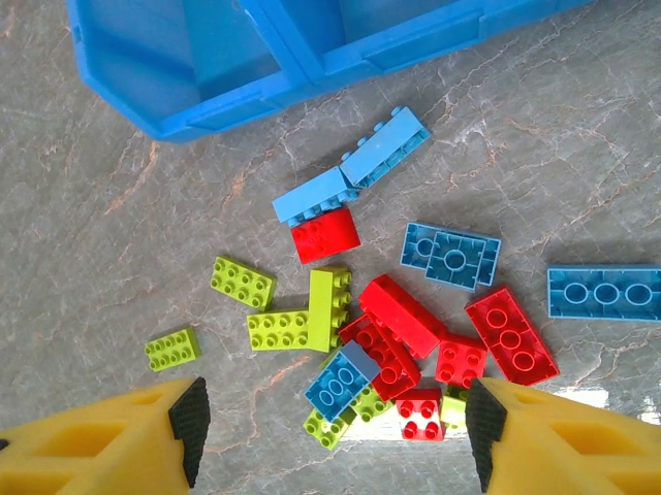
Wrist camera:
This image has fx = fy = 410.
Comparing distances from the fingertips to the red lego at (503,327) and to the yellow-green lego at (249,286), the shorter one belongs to the red lego.
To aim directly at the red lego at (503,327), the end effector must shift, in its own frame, down.
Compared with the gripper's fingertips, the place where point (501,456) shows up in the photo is lower.
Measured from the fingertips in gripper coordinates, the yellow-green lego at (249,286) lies 7.8 cm left, 12.2 cm down and 24.3 cm forward.
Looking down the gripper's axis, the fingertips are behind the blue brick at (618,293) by 13.3 cm.
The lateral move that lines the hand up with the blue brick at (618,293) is 16.8 cm right.
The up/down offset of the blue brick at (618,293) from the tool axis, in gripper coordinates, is 5.8 cm down.
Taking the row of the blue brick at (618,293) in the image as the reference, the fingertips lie below it.
